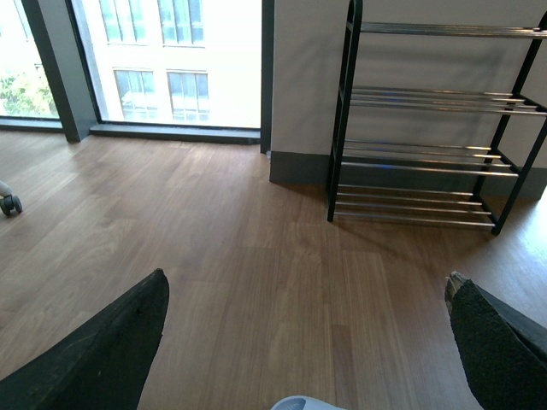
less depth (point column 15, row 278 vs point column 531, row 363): point column 531, row 363
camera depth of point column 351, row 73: 813 mm
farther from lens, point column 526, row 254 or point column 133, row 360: point column 526, row 254
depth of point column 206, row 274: 810 mm
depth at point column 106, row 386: 70 mm
